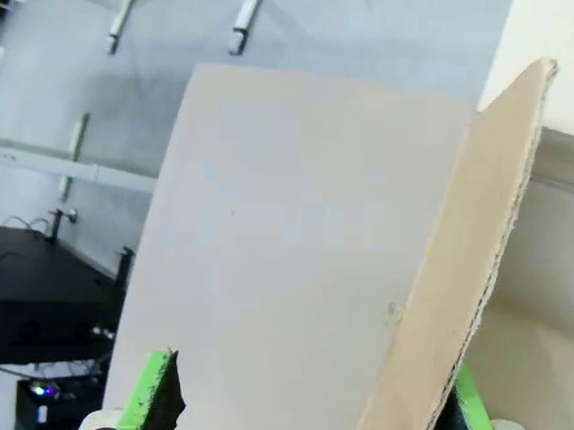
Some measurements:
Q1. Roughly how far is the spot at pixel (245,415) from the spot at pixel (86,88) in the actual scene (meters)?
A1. 2.40

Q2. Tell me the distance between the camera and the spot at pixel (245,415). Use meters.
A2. 0.42

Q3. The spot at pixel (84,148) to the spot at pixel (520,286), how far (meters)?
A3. 2.33

